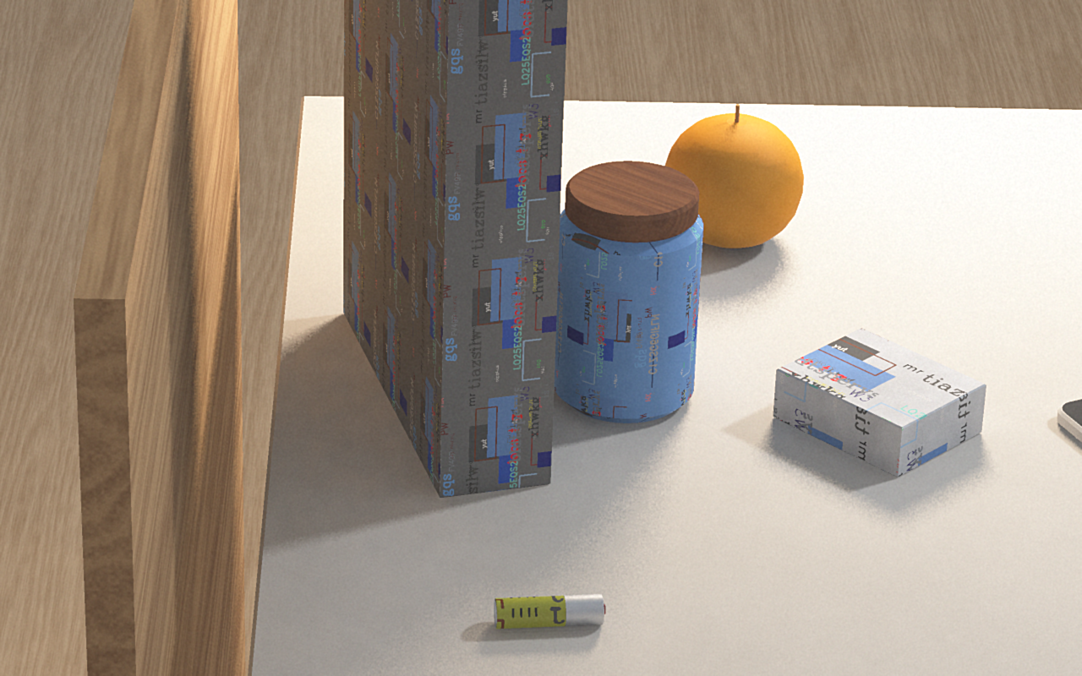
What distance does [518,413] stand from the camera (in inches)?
68.19

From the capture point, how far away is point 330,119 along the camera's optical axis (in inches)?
83.80

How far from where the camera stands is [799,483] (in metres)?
1.765

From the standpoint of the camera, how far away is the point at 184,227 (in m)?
1.708

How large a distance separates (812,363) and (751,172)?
0.170 meters

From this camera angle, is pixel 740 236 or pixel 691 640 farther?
pixel 740 236

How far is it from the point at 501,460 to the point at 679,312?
12.4cm

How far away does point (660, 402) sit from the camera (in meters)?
1.807

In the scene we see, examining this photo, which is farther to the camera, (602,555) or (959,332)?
(959,332)

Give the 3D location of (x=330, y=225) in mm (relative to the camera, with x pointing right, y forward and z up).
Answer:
(-119, 2004, 64)

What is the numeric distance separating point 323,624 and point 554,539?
0.438 ft

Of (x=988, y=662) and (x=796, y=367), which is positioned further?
(x=796, y=367)

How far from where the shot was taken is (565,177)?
2.067 meters

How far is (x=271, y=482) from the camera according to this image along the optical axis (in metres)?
1.752

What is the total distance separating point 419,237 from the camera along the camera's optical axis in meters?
1.722

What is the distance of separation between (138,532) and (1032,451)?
0.538 metres

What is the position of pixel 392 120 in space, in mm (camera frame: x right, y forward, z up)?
(-73, 1750, 107)
